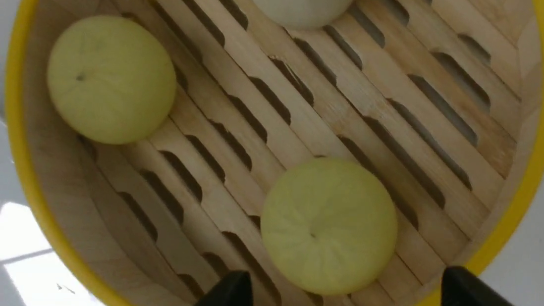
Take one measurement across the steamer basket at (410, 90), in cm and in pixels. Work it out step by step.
True size ≈ 21.3 cm
Edge pixels: (20, 178), (540, 178)
Size in pixels = 540 - 20 = 520 px
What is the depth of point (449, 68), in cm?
21.3
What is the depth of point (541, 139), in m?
0.17
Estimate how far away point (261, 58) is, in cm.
22.5
